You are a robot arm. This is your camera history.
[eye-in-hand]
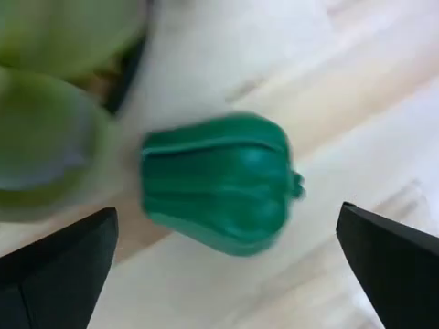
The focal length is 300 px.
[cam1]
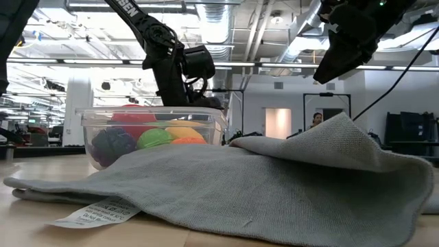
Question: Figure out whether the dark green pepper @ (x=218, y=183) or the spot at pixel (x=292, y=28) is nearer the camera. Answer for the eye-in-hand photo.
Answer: the dark green pepper @ (x=218, y=183)

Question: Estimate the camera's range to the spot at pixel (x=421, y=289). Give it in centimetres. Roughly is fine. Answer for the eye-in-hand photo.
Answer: 7 centimetres

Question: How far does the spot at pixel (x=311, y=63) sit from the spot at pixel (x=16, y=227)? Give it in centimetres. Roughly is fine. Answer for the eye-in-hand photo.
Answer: 14 centimetres

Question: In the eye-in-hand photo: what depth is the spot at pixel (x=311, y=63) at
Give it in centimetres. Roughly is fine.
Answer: 14 centimetres

